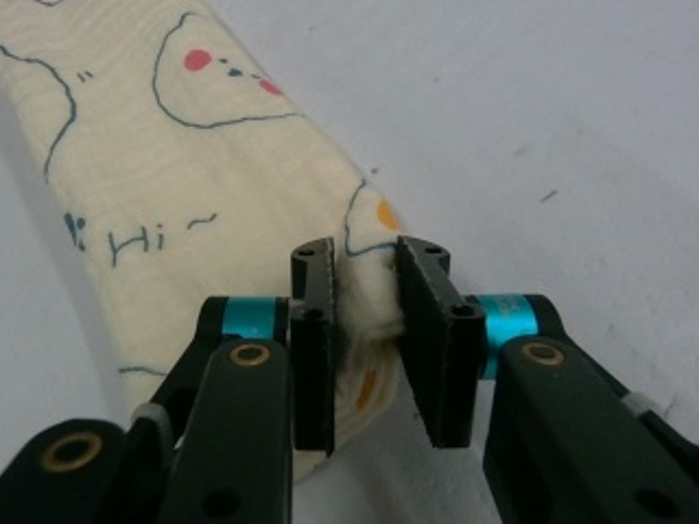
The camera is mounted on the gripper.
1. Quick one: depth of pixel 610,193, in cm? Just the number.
11.6
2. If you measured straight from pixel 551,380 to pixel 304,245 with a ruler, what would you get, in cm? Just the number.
5.1
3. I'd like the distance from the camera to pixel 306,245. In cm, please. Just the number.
9.6
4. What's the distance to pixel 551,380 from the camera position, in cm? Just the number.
6.4
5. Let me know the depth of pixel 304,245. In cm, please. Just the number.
9.6
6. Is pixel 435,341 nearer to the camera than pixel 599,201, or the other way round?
pixel 435,341
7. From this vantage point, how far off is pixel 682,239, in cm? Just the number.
10.8
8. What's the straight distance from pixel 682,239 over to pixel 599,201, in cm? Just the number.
1.8
